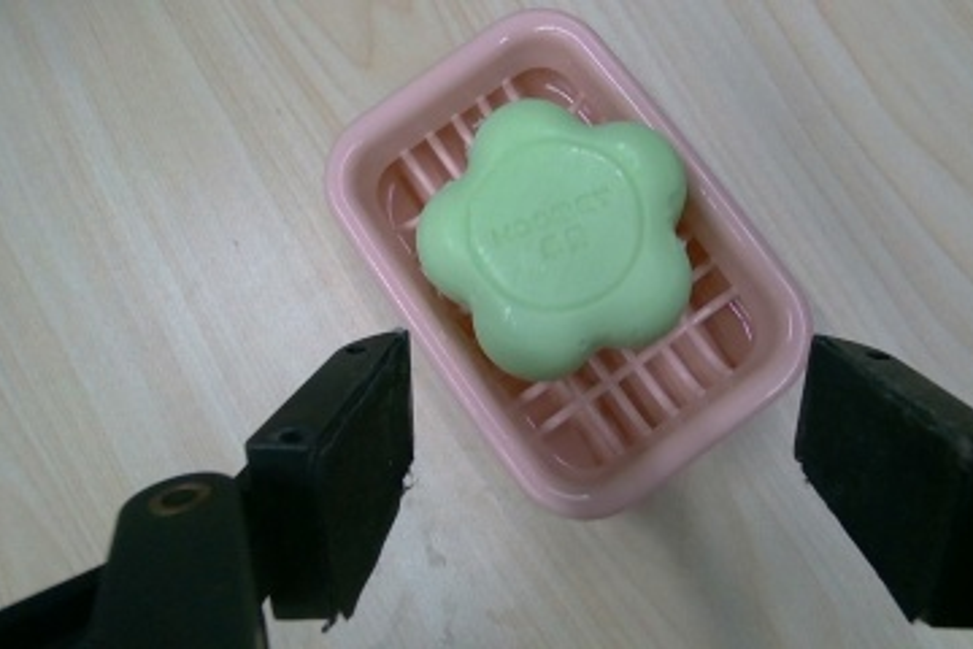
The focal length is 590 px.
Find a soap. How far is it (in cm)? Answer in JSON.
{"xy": [558, 250], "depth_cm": 12.7}
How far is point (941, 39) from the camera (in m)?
0.181
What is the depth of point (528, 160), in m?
0.130
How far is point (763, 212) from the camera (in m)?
0.179
